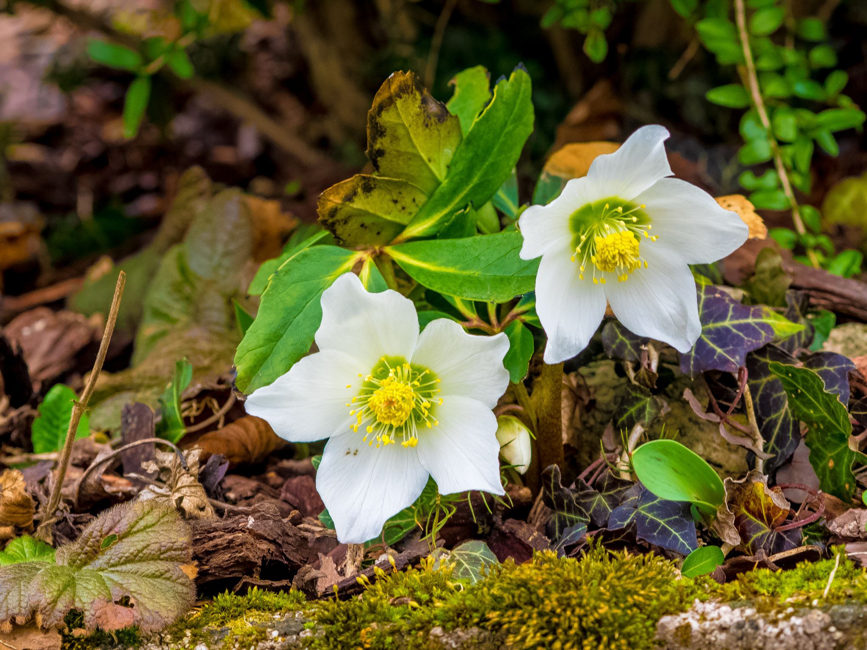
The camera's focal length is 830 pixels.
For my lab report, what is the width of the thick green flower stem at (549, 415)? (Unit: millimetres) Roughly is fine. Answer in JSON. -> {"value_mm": 9}
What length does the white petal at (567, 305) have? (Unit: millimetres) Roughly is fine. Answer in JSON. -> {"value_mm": 34}
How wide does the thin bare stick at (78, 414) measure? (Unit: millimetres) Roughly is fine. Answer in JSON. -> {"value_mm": 3}
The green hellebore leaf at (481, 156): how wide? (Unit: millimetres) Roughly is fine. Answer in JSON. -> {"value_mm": 19}
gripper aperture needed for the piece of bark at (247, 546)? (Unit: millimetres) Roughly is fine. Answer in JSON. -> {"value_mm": 21}
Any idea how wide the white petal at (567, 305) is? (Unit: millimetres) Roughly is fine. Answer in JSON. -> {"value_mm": 21}
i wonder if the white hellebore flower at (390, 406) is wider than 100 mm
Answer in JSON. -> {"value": false}
